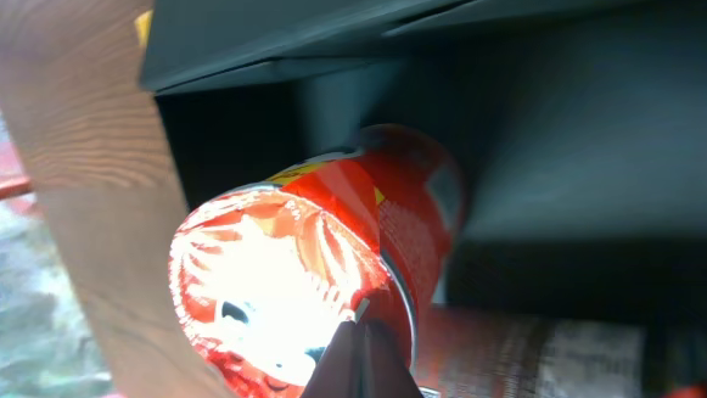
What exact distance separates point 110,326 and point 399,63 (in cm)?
71.1

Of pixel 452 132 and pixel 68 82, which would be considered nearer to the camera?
pixel 452 132

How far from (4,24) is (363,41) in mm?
617

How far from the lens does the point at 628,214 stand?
0.136 metres

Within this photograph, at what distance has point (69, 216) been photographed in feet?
1.954

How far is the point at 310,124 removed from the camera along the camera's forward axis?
0.218m

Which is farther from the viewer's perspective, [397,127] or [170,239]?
[170,239]

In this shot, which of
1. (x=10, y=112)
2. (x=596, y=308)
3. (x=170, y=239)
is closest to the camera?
(x=596, y=308)

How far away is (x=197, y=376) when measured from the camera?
1.552ft

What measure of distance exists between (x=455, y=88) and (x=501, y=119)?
0.076ft

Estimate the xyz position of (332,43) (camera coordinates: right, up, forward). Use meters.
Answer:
(-0.006, 0.043, 0.109)

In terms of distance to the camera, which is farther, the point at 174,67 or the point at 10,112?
the point at 10,112

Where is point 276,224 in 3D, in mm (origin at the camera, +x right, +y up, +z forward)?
(-20, -7, 104)

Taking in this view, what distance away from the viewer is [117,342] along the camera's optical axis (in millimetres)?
666

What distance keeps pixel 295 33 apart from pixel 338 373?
0.268 ft

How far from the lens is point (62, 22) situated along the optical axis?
389mm

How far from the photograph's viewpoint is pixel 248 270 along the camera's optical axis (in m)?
0.112

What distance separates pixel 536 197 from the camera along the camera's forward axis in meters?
0.155

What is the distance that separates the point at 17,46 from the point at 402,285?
63.0 centimetres

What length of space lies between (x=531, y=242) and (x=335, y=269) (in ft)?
0.326

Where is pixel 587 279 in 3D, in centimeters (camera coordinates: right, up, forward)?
(9.1, -3.1, 15.2)

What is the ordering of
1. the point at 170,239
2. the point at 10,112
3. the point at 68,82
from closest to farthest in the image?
1. the point at 170,239
2. the point at 68,82
3. the point at 10,112

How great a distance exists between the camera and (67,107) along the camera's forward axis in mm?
456
